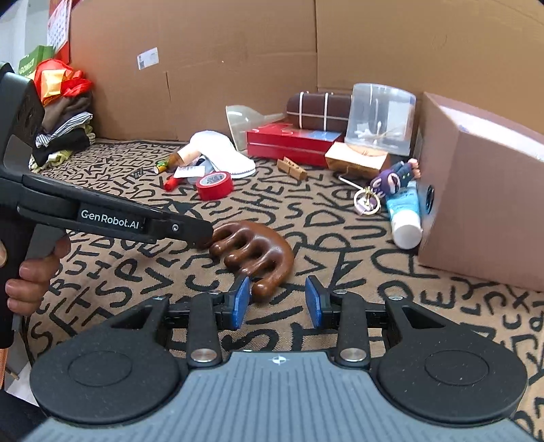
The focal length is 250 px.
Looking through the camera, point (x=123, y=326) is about 0.067 m away.
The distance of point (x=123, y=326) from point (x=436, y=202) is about 0.215 m.
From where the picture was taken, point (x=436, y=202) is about 0.177 m away.
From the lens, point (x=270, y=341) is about 0.147 m away.
